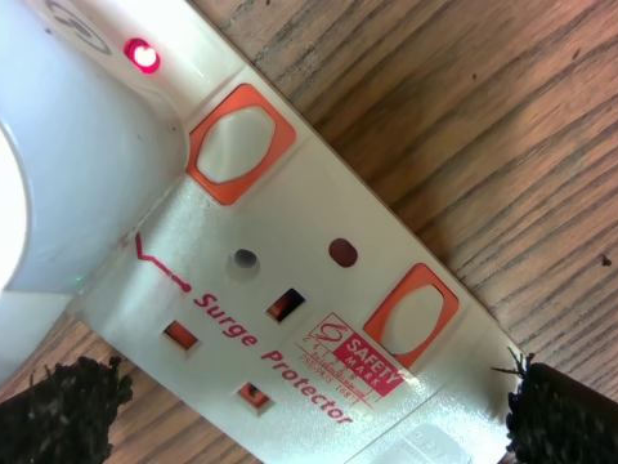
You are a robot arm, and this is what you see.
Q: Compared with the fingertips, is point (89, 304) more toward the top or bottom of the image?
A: top
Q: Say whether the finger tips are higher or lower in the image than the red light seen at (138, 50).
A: lower
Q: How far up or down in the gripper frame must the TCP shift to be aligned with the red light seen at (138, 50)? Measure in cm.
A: up by 6.9
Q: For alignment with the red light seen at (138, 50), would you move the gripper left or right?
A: left
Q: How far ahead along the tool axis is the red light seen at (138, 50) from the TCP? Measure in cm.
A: 1.0
